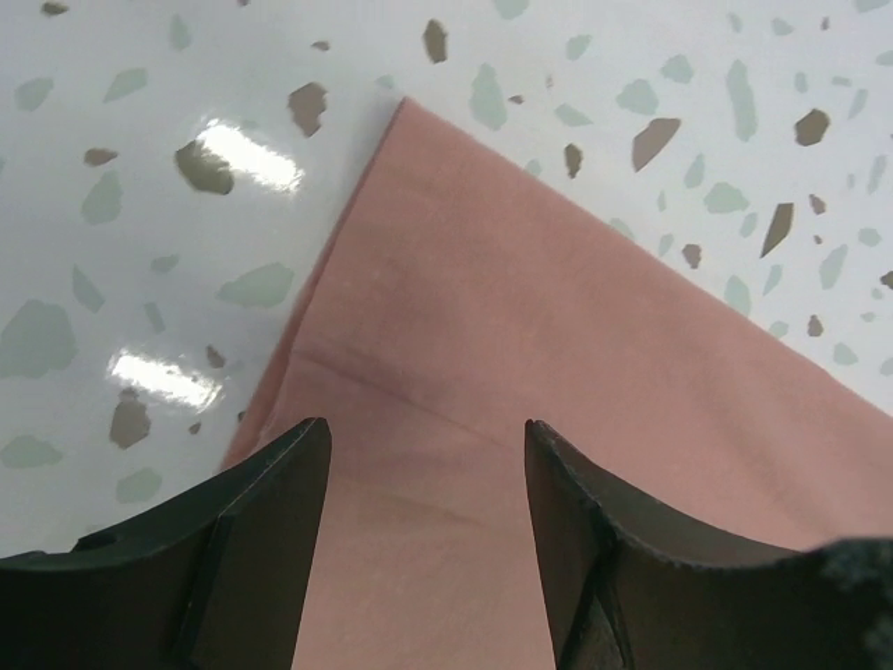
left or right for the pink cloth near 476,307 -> That's right.
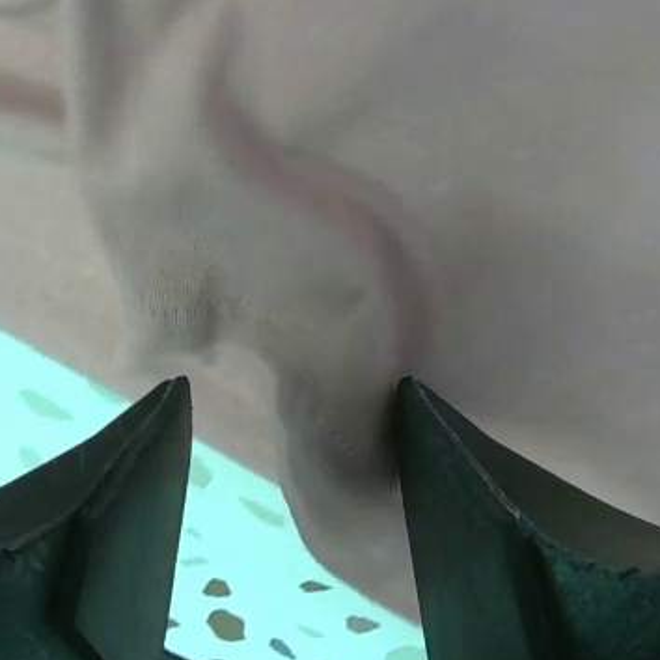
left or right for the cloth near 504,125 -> That's right.
